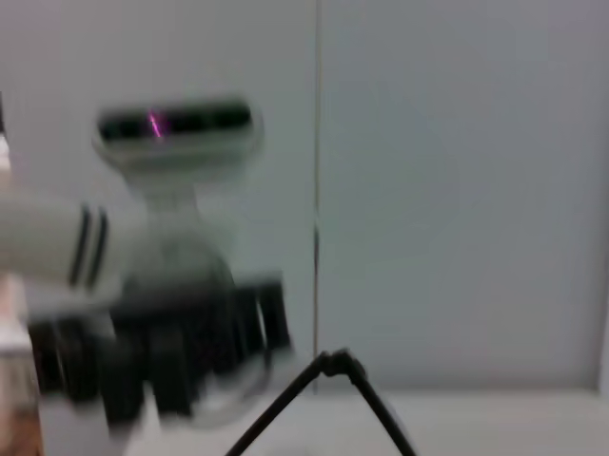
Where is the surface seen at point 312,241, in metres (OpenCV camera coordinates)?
(0.002, 0.017, 0.809)

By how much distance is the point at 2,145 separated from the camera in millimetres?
759

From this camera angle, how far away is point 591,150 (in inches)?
31.29

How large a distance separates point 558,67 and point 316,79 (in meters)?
0.32

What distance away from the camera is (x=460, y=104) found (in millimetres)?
767

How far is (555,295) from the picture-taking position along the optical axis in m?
0.85

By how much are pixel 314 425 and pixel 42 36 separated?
58.5 cm

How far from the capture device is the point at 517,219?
81.7cm

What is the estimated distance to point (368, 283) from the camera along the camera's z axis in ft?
2.73

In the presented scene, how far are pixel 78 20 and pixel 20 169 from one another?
0.21 metres

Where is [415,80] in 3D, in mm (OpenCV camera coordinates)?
(136, -195, 755)

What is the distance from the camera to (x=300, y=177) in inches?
30.84

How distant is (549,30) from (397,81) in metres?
0.20

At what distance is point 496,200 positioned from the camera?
0.81 metres

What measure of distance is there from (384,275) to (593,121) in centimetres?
34.9

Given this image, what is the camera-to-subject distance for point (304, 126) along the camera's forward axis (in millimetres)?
764

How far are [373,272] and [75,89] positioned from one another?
1.524 feet

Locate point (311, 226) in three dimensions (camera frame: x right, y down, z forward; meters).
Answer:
(0.001, -0.004, 0.803)
